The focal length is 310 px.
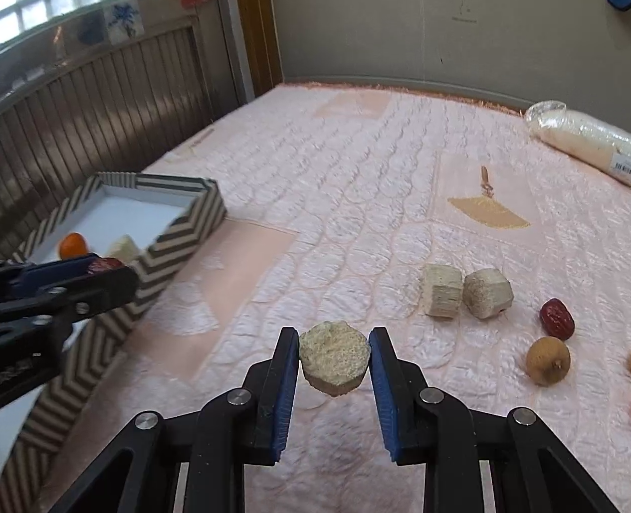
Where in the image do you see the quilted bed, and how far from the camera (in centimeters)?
(376, 184), 27.5 centimeters

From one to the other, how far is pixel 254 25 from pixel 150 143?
15.22 inches

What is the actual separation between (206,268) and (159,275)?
36 millimetres

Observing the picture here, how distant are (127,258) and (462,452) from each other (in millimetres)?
257

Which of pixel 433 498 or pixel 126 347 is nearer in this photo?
pixel 433 498

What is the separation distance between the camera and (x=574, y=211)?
22.2 cm

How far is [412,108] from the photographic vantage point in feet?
1.38

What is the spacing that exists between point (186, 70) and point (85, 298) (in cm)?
60.9

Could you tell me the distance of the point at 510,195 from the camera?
247 mm

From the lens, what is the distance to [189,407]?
5.69 inches

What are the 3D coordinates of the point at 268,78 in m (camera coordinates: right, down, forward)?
(-0.125, -0.458, 0.696)

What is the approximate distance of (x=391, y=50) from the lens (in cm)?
56.9

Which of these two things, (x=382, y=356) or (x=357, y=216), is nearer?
(x=382, y=356)

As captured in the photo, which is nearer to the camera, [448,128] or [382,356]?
[382,356]

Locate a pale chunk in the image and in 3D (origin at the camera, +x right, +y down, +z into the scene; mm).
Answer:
(334, 357), at (7, 36, 107)

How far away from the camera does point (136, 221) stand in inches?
10.90

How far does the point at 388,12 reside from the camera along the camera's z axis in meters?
0.50

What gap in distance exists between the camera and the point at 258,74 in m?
0.67

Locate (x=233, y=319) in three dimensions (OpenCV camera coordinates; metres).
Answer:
(-0.051, 0.039, 0.185)
